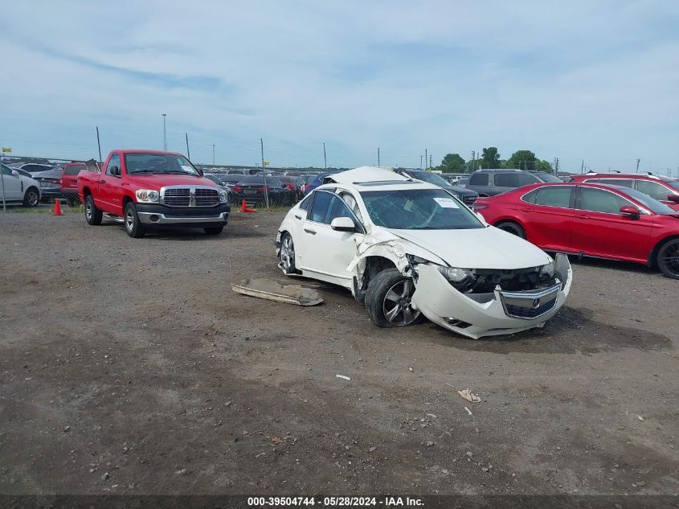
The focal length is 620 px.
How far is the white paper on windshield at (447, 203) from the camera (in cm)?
794.1
